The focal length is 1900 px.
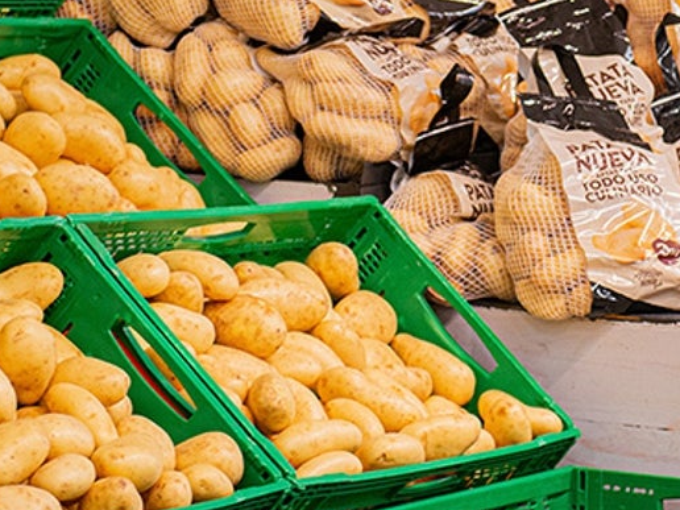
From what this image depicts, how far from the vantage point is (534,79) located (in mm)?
3264

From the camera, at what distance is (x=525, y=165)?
3.11 metres

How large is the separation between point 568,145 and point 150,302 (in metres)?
0.76

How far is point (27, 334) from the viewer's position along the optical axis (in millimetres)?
2457

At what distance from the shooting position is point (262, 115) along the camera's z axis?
3400mm

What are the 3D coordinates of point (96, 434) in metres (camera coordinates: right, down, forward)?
(-0.31, 0.23, 2.41)

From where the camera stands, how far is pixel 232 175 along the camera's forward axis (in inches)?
135

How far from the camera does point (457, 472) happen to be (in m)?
2.72

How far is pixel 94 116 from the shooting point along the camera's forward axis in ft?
10.4

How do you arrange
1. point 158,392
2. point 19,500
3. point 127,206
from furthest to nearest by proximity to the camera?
point 127,206, point 158,392, point 19,500

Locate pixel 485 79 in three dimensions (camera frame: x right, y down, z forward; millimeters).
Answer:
(263, -316, 3410)

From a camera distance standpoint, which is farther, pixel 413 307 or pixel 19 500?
pixel 413 307

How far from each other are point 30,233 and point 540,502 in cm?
85

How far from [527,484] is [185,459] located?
24.0 inches

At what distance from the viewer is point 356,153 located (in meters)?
3.32

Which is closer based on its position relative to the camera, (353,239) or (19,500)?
(19,500)

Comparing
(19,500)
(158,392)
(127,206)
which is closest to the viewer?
(19,500)

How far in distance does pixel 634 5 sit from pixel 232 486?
1.54 m

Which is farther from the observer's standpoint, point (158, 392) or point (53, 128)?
point (53, 128)

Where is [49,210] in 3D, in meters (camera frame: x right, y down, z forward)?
(-0.46, -0.07, 3.00)

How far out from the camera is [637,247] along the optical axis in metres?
2.98

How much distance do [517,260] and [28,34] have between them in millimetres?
957

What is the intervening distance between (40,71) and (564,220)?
943 mm
